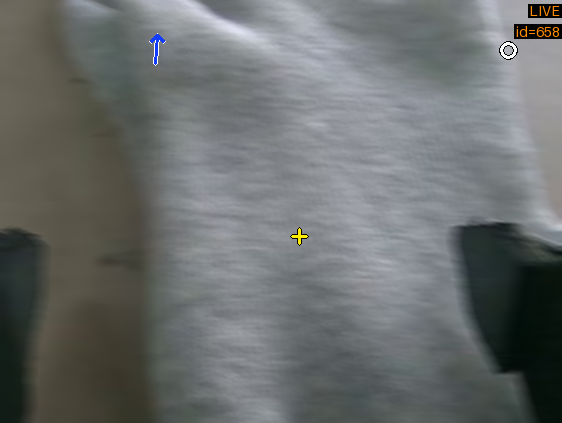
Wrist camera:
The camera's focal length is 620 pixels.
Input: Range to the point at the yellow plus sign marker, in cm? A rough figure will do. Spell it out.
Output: twelve centimetres
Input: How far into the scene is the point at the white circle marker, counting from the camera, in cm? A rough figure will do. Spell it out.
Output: seventeen centimetres
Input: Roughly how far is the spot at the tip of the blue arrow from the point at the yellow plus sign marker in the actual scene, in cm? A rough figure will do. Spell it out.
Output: six centimetres
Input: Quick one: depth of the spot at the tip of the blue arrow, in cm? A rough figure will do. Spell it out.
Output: fourteen centimetres
